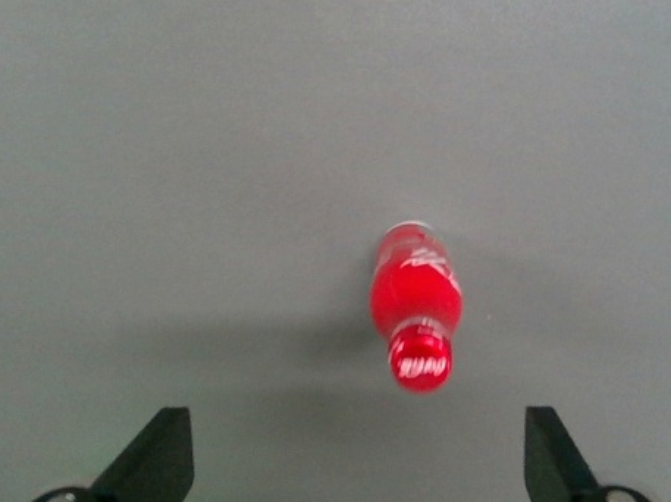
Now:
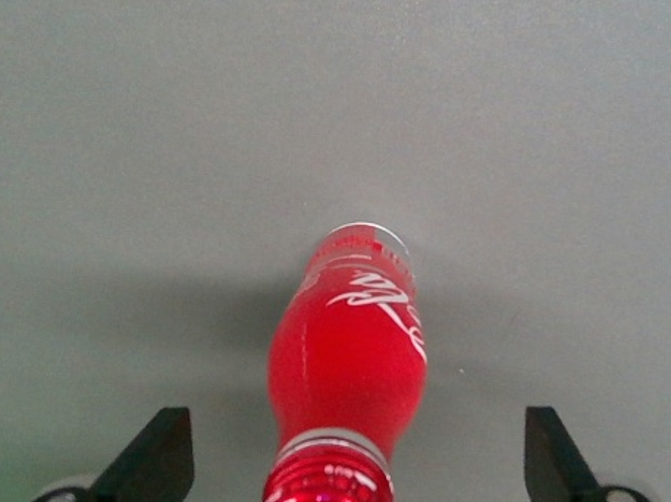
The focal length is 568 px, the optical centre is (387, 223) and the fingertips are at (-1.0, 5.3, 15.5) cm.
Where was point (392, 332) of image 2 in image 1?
[439, 278]
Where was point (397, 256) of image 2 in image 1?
[435, 240]
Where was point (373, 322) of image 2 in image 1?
[428, 273]
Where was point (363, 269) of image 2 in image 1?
[416, 247]
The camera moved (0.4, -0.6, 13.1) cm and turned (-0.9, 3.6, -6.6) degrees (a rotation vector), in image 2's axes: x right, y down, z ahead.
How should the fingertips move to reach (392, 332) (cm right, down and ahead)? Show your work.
Match in image 1: (439, 278)
Lens distortion: small
Without the rotation = (439, 278) rotated by (0.9, -3.6, 6.6) degrees = (397, 272)
Shift in y = 272 - 332 = -60 px
Pixels from centre = 272 - 223 = 49 px
Depth = (focal length · move down - pixels from centre · move ahead) / shift = (568 · (-0.6) - 49 · 13.1) / (-60) = (-340.8 - 641.9) / (-60) = -982.7 / (-60) = 16.4 cm
Right of the camera = (x - centre x) · depth / focal length = (392 - 387) · 16.4 / 568 = 0.1 cm
Down from the camera = (y - centre y) · depth / focal length = (332 - 223) · 16.4 / 568 = 3.1 cm
Offset = (right, down, depth) - fingertips = (0.1, 3.1, 16.4) - (-1.0, 5.3, 15.5) = (1.1, -2.2, 0.9) cm
Between the fingers? no
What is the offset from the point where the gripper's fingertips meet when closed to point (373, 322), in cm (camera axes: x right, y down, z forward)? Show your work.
Match in image 1: (428, 273)
Lens distortion: small
Without the rotation = (428, 273) rotated by (0.9, -3.6, 6.6) degrees = (387, 266)
Shift in y = 266 - 322 = -56 px
Pixels from centre = 266 - 223 = 43 px
Depth = (focal length · move down - pixels from centre · move ahead) / shift = (568 · (-0.6) - 43 · 13.1) / (-56) = (-340.8 - 563.3) / (-56) = -904.1 / (-56) = 16.1 cm
Right of the camera = (x - centre x) · depth / focal length = (373 - 387) · 16.1 / 568 = -0.4 cm
Down from the camera = (y - centre y) · depth / focal length = (322 - 223) · 16.1 / 568 = 2.8 cm
Offset = (right, down, depth) - fingertips = (-0.4, 2.8, 16.1) - (-1.0, 5.3, 15.5) = (0.6, -2.5, 0.6) cm
Between the fingers? no
